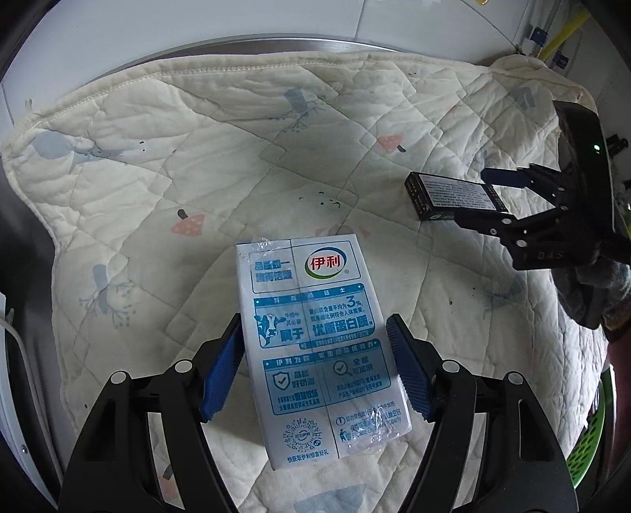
camera range gap the surface at (464, 201) over the white-and-blue milk carton at (316, 347)	10.2 cm
measured depth of the surface at (352, 178)	20.9 cm
est. distance the white-and-blue milk carton at (316, 347) to the surface at (418, 225)	14.7 cm
the surface at (418, 225) distance to camera	19.5 cm
the surface at (367, 324) camera depth	10.5 cm
